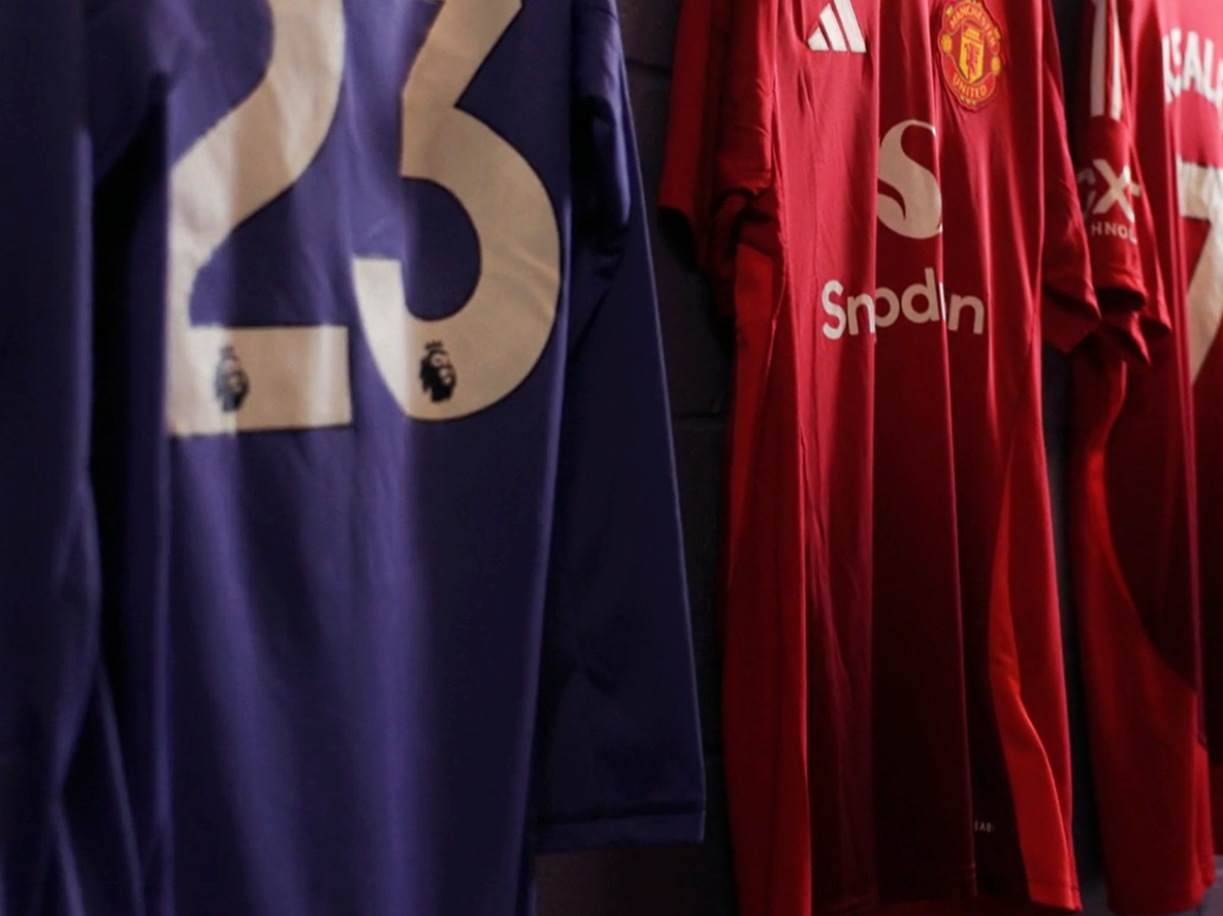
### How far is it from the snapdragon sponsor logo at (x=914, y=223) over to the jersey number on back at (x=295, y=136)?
0.4 meters

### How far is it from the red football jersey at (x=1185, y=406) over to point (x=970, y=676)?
0.3 meters

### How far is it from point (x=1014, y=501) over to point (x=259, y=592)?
0.5 meters

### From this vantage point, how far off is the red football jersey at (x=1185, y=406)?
1.7 meters

